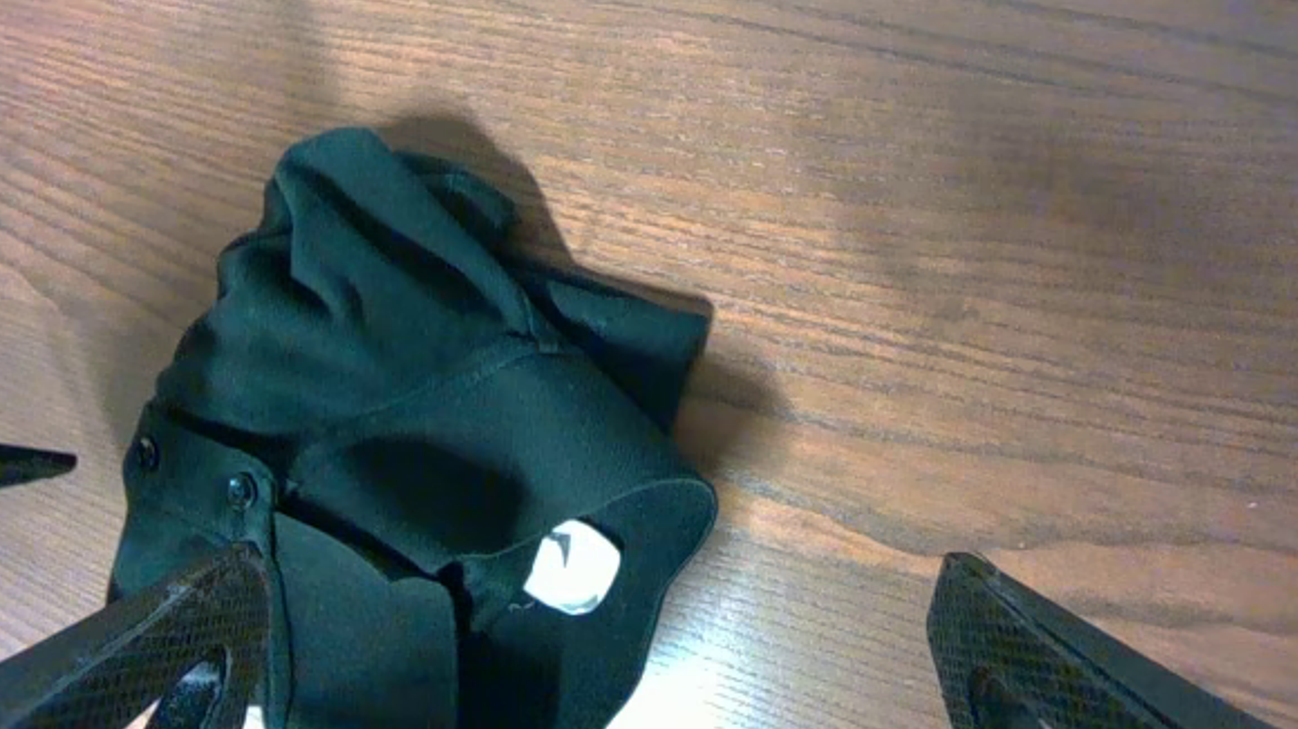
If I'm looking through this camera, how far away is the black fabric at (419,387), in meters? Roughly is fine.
Roughly 0.27 m
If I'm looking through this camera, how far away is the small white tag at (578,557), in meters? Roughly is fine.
Roughly 0.26 m
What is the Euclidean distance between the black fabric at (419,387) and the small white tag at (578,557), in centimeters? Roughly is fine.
Roughly 9 cm
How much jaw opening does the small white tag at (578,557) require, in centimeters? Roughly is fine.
Roughly 3 cm
